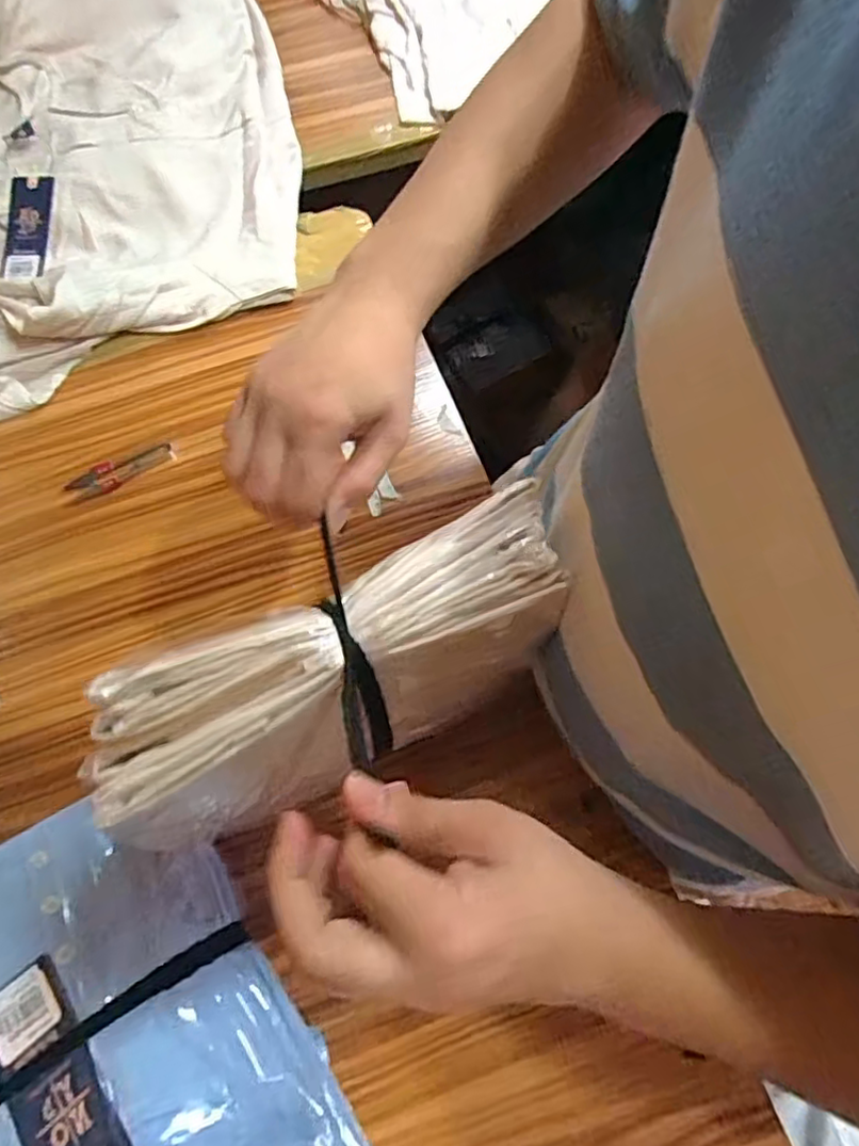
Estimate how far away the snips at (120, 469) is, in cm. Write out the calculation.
Edges: (67, 495), (172, 443)
Actual span ≈ 10.6 cm
Span in pixels = √((172 − 67)² + (495 − 443)²) = 117 px
Focal length ≈ 670 px
Depth = focal length × actual span / span in pixels = 670 × 10.6 / 117 = 60.7 cm
